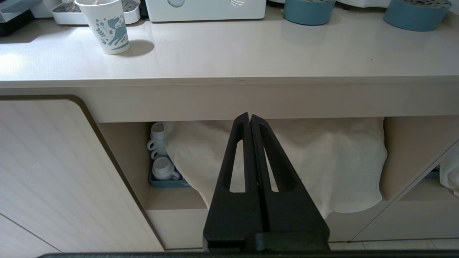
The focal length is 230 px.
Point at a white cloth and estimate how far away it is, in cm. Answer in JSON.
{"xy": [334, 147], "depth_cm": 69.5}
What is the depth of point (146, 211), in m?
0.740
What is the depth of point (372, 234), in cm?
98.7
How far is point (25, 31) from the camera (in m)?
0.517
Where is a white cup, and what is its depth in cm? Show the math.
Position in the image: (163, 169)
Endpoints: (156, 159), (169, 180)
Apparent size = √((169 − 156)² + (180 − 159)²) = 25 px
Real size ≈ 8.3 cm
Depth = focal length × real size / apparent size = 230 × 8.3 / 25 = 76.4 cm
